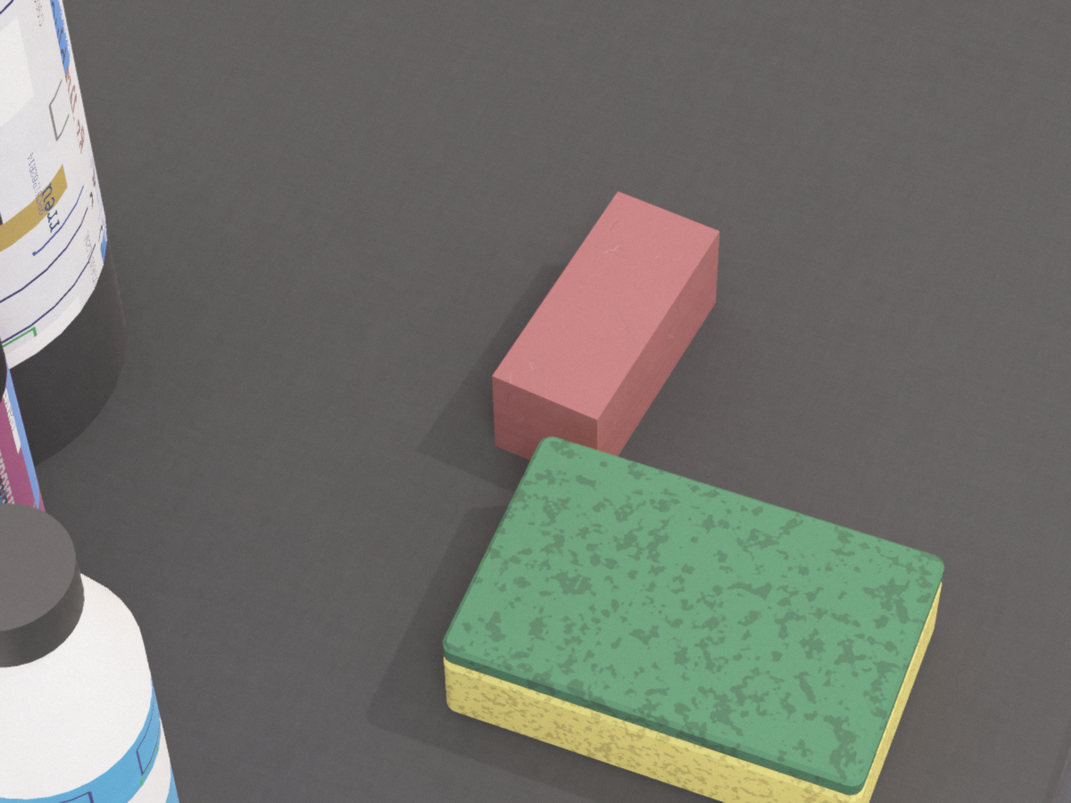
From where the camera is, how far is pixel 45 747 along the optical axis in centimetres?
59.4

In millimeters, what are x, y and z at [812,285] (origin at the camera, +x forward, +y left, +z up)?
(774, -72, 30)

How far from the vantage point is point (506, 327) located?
0.767 meters

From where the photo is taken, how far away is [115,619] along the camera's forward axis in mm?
605

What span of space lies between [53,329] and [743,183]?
193mm

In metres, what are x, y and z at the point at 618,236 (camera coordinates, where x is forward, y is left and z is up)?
(0.747, -0.021, 0.041)

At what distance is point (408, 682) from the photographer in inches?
27.69

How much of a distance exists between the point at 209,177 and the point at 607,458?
0.157 metres

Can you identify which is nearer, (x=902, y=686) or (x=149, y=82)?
(x=902, y=686)

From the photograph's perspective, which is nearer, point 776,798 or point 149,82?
point 776,798

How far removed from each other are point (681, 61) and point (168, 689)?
0.237 m

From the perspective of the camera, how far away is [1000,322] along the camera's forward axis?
76.6 centimetres

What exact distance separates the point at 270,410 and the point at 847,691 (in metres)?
0.172

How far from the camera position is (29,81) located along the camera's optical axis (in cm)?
65.6

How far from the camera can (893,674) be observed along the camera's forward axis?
2.198 ft

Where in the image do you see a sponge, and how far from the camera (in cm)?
[691, 632], 67.8 cm

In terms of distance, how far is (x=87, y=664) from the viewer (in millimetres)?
593
